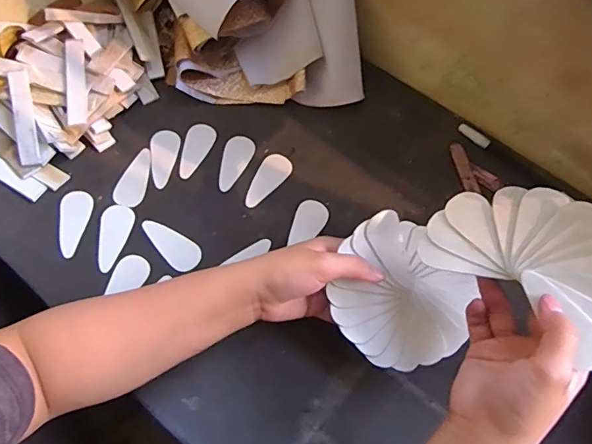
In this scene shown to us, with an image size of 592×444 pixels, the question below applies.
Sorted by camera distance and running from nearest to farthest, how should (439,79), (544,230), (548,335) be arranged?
(548,335) < (544,230) < (439,79)

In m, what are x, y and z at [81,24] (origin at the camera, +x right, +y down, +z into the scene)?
(-0.240, -0.222, 0.499)

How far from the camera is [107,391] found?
37.3cm

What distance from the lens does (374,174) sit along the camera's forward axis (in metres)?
0.519

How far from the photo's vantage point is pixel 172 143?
50.3 centimetres

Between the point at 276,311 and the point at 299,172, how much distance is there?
17.8 cm

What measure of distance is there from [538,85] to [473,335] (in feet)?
0.861

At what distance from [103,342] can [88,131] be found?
243 millimetres

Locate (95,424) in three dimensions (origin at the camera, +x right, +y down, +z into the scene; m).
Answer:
(-0.245, 0.248, 0.549)

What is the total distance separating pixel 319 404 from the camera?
1.363 feet

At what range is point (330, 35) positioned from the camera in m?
0.510

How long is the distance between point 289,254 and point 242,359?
116 millimetres

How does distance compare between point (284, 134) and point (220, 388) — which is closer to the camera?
point (220, 388)

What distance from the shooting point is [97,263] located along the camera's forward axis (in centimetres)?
44.1

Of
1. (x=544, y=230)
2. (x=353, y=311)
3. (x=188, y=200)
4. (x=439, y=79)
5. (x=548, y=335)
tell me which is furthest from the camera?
(x=439, y=79)

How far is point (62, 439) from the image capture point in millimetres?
529

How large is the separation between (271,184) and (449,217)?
0.195 metres

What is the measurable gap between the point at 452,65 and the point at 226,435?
0.435m

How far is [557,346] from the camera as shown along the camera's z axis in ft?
1.001

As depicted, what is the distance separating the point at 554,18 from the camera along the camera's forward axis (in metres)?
0.415

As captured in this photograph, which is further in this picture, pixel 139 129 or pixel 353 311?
pixel 139 129

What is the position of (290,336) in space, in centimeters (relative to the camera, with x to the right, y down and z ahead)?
(-0.6, 10.7, 43.4)

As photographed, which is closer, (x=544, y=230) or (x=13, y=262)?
(x=544, y=230)
